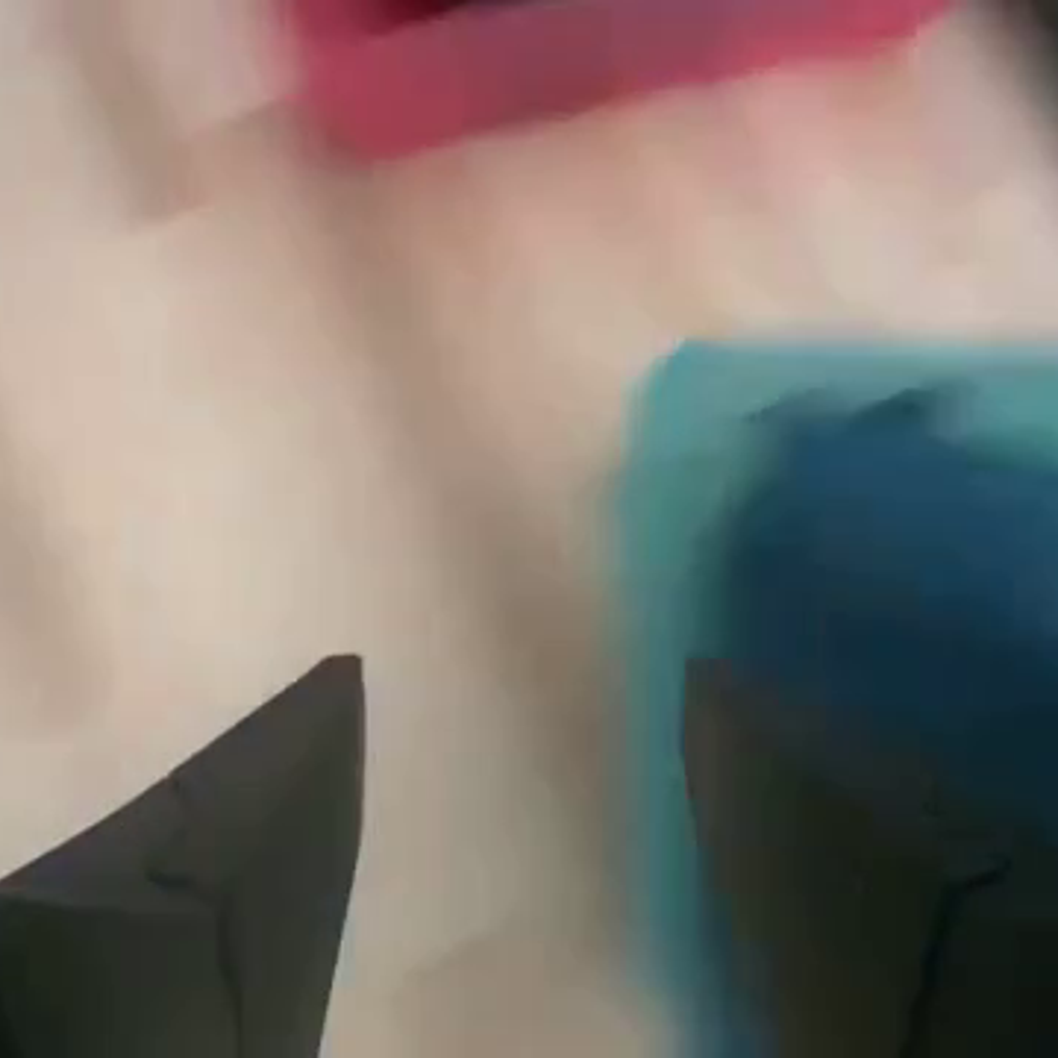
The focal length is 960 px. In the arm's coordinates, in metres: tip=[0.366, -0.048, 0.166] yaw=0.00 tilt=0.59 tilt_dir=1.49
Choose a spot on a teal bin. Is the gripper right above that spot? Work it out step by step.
Teal bin: pixel (671, 559)
Where the gripper would land: (447, 735)
Gap right in the image ~ 0.056 m
Gap up in the image ~ 0.044 m
Image right, in the arm's axes = (cos(yaw), sin(yaw)) = (cos(0.00), sin(0.00)) = (1.000, 0.000)
Image up, in the arm's axes = (-sin(yaw), cos(yaw)) = (0.000, 1.000)
Move = gap right * image right + gap up * image up = 0.056 * (1.000, 0.000) + 0.044 * (0.000, 1.000) = (0.056, 0.044) m
Target = tip + move = (0.366, -0.048) + (0.056, 0.044) = (0.422, -0.004) m
Distance to move = sqrt(0.056**2 + 0.044**2) = 0.071 m
Lined up (within 0.02 m)? 0.071 >= 0.02, so no
